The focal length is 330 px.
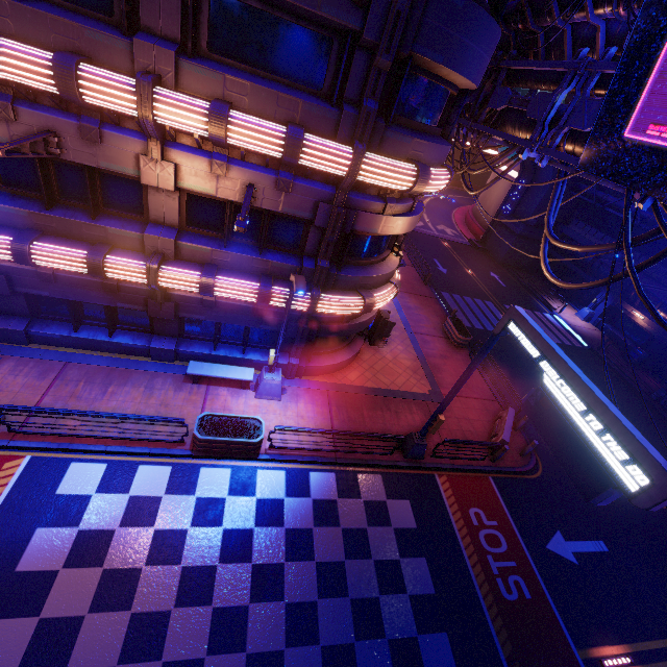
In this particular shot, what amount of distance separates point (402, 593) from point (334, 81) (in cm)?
1451

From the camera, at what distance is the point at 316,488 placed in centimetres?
1148

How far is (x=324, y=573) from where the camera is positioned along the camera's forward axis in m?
9.59

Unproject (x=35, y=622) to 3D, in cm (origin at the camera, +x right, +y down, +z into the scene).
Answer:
(-653, 635, 732)

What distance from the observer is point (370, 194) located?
35.2 ft

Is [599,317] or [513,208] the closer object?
[599,317]

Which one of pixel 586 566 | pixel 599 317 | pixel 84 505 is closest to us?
pixel 84 505

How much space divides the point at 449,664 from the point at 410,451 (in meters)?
5.93

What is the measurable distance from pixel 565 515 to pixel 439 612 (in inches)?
296

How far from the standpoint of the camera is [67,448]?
1003 cm

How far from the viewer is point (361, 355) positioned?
57.4ft

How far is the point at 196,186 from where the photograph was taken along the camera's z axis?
968cm

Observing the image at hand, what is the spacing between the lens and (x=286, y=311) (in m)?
11.5

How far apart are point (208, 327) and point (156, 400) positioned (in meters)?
3.40

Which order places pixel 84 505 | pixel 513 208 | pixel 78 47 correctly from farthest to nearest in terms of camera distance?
pixel 513 208
pixel 84 505
pixel 78 47

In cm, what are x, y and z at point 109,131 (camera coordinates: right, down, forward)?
(-578, -522, 862)

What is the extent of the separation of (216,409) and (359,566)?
710 cm

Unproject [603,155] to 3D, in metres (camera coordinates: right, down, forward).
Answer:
(6.82, -4.48, 8.41)

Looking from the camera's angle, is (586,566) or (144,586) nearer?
(144,586)

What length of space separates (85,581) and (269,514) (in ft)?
15.2

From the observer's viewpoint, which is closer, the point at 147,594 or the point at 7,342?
the point at 147,594

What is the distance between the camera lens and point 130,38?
768 centimetres

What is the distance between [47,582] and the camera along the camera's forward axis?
786 cm
